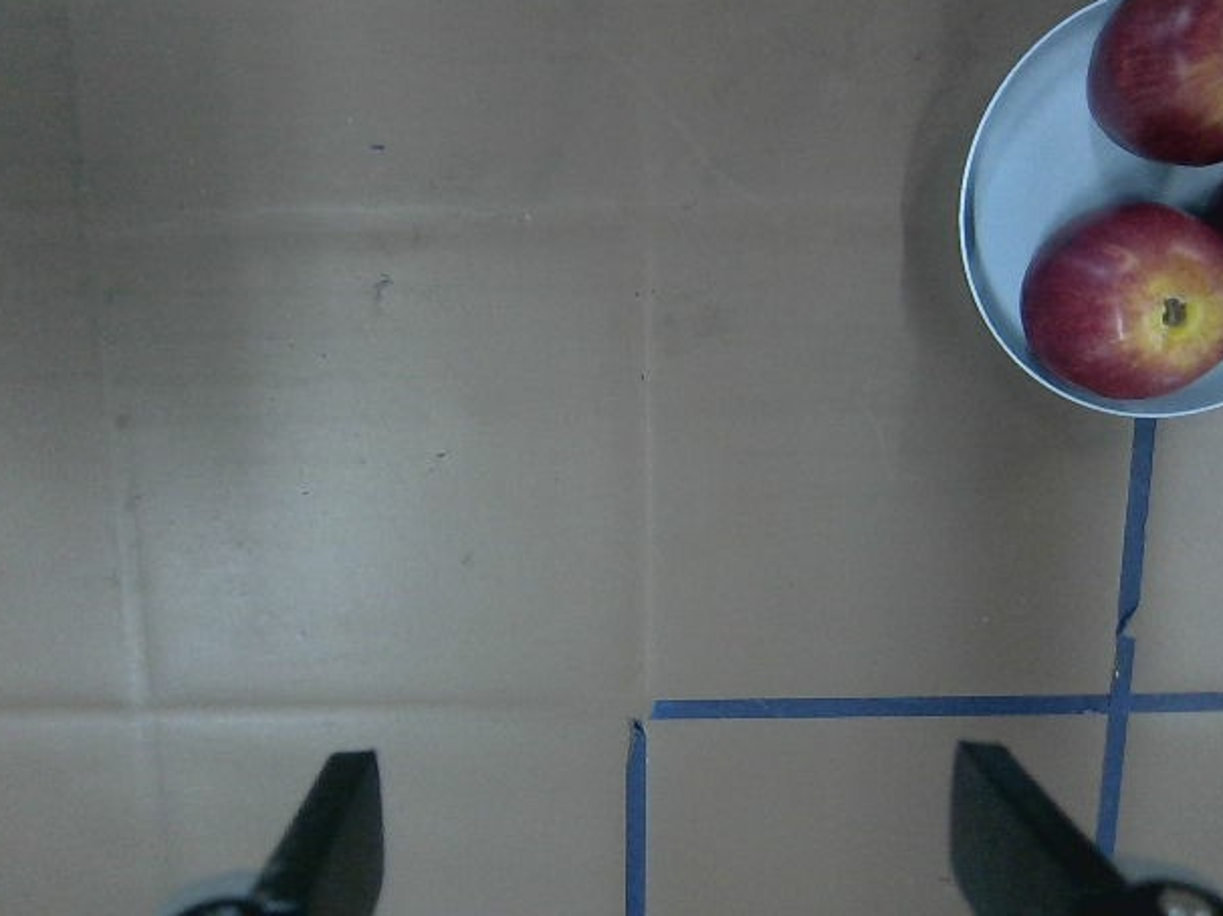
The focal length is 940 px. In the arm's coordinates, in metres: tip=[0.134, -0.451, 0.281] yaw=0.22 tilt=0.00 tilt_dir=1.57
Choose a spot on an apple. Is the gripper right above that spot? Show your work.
Apple: pixel (1127, 291)
Spot straight below the gripper: (622, 496)
Error right in the picture ≈ 0.194 m
Error up in the picture ≈ 0.087 m
Picture right, in the arm's axes = (cos(yaw), sin(yaw)) = (cos(0.22), sin(0.22)) = (0.976, 0.218)
Picture up, in the arm's axes = (-sin(yaw), cos(yaw)) = (-0.218, 0.976)
Move = error right × picture right + error up × picture up = 0.194 × (0.976, 0.218) + 0.087 × (-0.218, 0.976) = (0.170, 0.127) m
Goal = tip + move = (0.134, -0.451) + (0.170, 0.127) = (0.304, -0.324) m
Distance to move = √(0.170² + 0.127²) = 0.212 m
Lined up (within 0.02 m)? 0.212 ≥ 0.02, so no
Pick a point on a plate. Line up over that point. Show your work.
Plate: pixel (1042, 168)
Spot straight below the gripper: (622, 496)
Error right in the picture ≈ 0.188 m
Error up in the picture ≈ 0.143 m
Picture right, in the arm's axes = (cos(yaw), sin(yaw)) = (cos(0.22), sin(0.22)) = (0.976, 0.218)
Picture up, in the arm's axes = (-sin(yaw), cos(yaw)) = (-0.218, 0.976)
Move = error right × picture right + error up × picture up = 0.188 × (0.976, 0.218) + 0.143 × (-0.218, 0.976) = (0.152, 0.181) m
Goal = tip + move = (0.134, -0.451) + (0.152, 0.181) = (0.286, -0.270) m
Distance to move = √(0.152² + 0.181²) = 0.236 m
Lined up before moving (within 0.02 m)? 0.236 ≥ 0.02, so no
